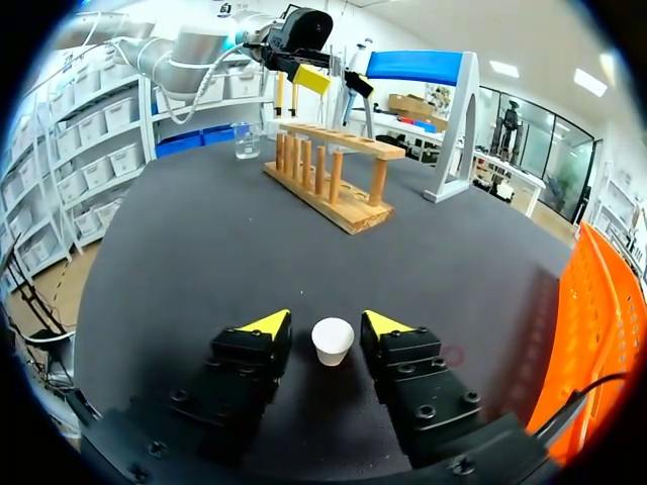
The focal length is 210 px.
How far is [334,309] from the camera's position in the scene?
143mm

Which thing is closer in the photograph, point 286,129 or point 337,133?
point 337,133

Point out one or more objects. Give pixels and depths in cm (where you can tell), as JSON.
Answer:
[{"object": "beaker", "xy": [246, 142]}, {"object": "little white stopper", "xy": [333, 342], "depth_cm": 9.7}]

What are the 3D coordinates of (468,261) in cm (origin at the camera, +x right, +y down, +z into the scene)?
(14.9, 2.7, 19.0)

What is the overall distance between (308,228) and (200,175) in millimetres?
291

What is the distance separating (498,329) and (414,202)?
0.709 ft

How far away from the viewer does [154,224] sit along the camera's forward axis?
21.1 cm

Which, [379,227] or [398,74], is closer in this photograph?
[379,227]

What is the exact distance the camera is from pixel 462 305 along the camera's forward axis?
5.65 inches

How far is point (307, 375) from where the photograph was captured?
0.337ft

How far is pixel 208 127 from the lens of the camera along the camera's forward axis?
180.3cm

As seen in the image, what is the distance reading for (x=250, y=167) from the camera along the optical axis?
1.280ft

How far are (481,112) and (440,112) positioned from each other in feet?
4.849

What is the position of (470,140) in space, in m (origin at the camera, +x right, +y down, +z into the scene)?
(0.269, -0.180, 0.307)

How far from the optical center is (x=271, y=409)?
8.3cm

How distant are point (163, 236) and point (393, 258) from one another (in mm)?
252

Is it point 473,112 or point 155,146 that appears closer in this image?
point 473,112

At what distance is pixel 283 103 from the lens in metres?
2.082
